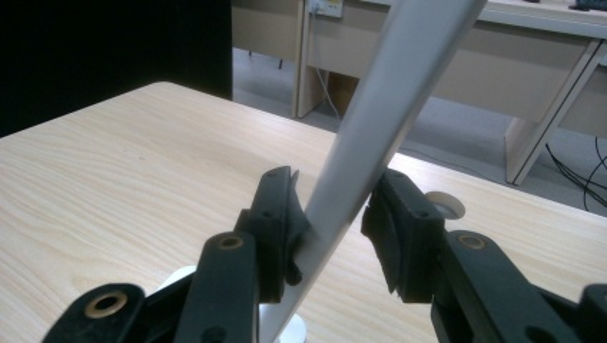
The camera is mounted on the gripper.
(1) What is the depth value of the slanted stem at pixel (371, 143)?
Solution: Close to 6.9cm.
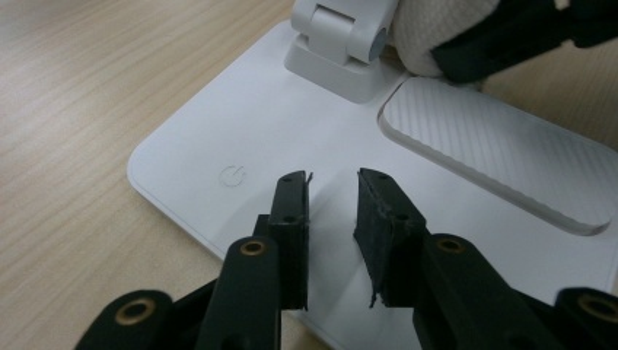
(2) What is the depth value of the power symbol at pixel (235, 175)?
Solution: Close to 12.4cm.
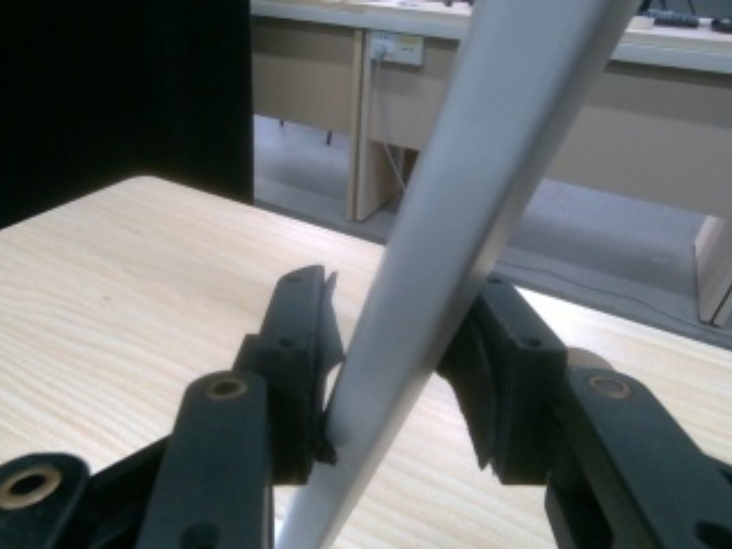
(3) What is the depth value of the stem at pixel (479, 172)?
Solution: Close to 5.6cm.
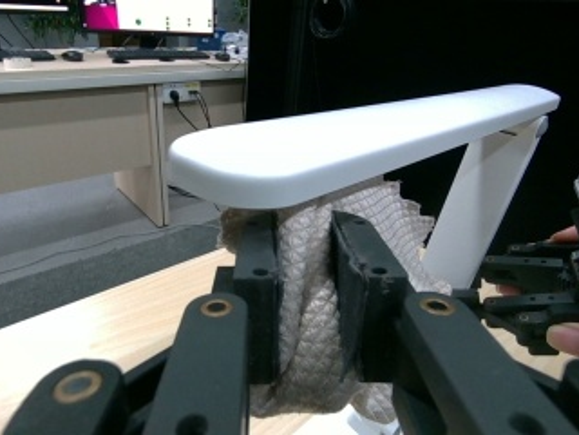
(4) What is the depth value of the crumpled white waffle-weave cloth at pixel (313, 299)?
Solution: Close to 8.7cm.
